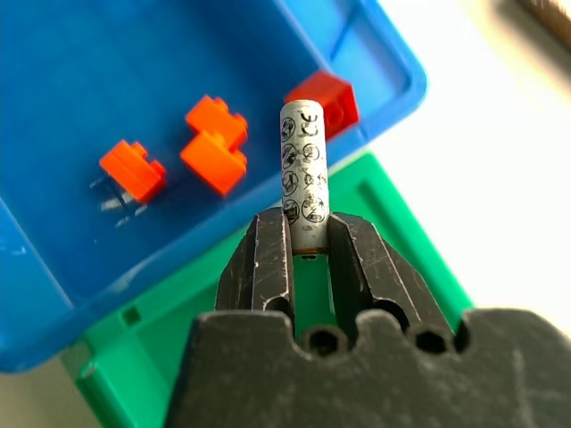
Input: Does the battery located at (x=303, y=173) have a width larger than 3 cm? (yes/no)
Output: no
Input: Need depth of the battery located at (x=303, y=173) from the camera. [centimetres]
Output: 11.0
